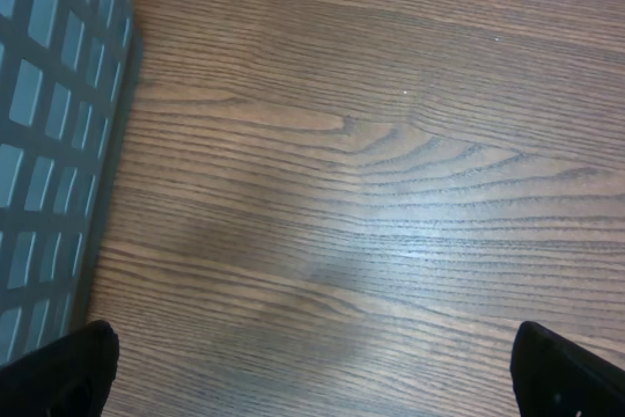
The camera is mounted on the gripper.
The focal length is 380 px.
Lateral shift needed to align the end effector with the grey lattice basket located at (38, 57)? Measure in inches. Round it. Answer in a sentence.
=> The lateral shift required before the jaws line up with the grey lattice basket is 5 inches left.
Am I supposed to move up or down in my camera frame to point at the grey lattice basket? Answer in a sentence.
=> In the wrist camera image, pointing straight at the grey lattice basket requires the gripper to move up.
Robot, how far forward along the gripper's pointing direction is the grey lattice basket from your fingertips? Measure in inches. Round it. Answer in a sentence.
=> To be level with the grey lattice basket, the gripper must still advance 4 inches.
